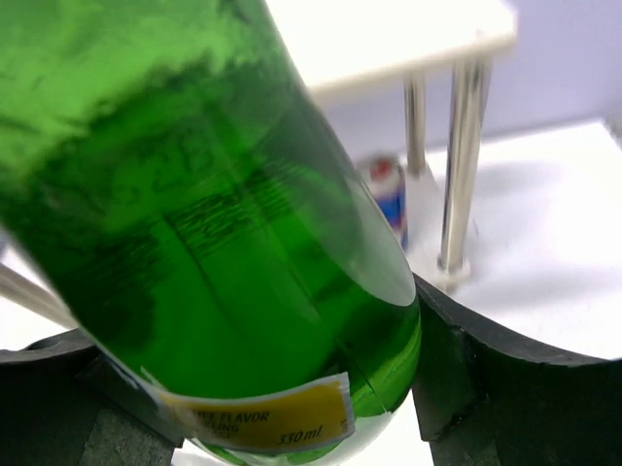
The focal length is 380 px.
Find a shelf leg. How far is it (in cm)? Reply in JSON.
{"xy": [471, 75], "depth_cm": 24.8}
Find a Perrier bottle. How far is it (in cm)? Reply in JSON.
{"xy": [182, 194], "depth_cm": 5.8}
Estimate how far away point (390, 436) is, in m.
0.415
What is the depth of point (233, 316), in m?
0.063
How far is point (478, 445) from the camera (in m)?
0.073
